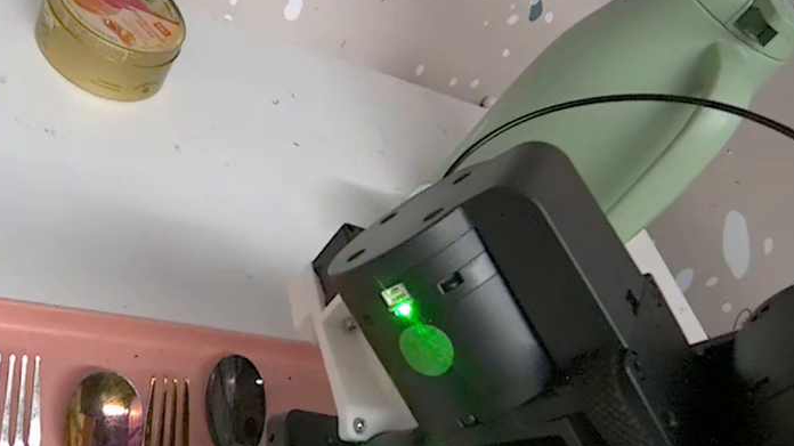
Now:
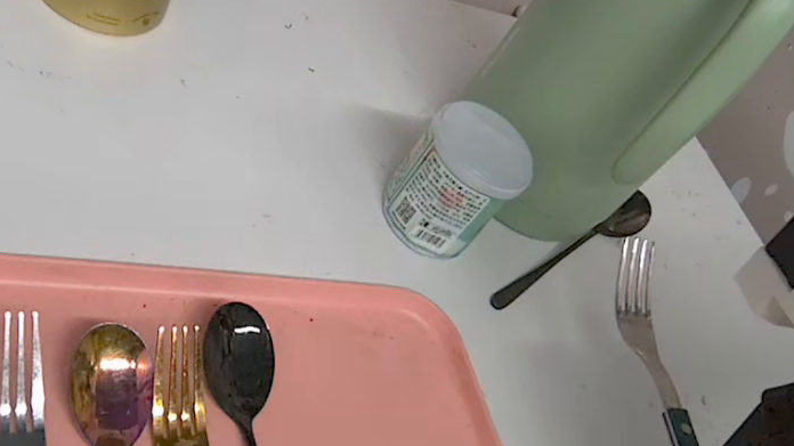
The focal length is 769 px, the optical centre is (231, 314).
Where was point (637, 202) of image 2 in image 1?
hidden
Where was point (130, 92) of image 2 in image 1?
[128, 155]
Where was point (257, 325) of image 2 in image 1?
[253, 377]
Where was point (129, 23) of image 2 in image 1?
[130, 90]
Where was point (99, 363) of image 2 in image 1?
[96, 407]
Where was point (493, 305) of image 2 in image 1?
hidden
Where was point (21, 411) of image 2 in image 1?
out of view
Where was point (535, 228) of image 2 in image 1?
hidden
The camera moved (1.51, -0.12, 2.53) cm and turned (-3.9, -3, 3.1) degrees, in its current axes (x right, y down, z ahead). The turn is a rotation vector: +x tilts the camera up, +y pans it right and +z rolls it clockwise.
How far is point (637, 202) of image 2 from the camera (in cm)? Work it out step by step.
Same point in image 1: hidden, so can't triangulate
Depth by eye ≈ 60.5 cm
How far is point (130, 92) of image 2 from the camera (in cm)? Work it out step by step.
Same point in image 1: (128, 155)
Lens distortion: small, but non-square pixels can throw off triangulation
Depth by eye ≈ 47.9 cm
